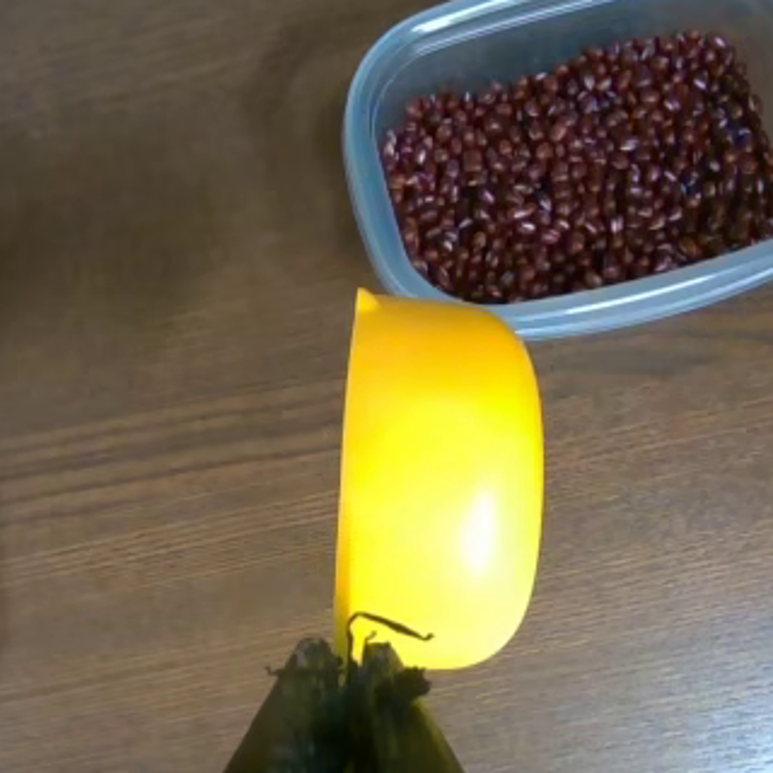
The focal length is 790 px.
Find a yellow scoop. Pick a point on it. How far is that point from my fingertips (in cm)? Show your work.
Where the fingertips would meet: pixel (351, 680), depth ≈ 9.5 cm
Yellow scoop: pixel (443, 409), depth ≈ 10.1 cm
Forward = object depth - fingertip depth = 10.1 - 9.5 = 0.6 cm
Right of the fingertips ≈ 1.2 cm
Down from the fingertips ≈ -3.3 cm
Total distance = √(forward² + right² + down²) = √(0.6² + 1.2² + (-3.3)²) = 3.6 cm
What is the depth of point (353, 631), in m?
0.10
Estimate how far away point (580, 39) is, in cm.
28.3
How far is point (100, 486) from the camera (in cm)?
32.4
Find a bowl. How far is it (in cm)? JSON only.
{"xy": [508, 32], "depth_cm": 27.4}
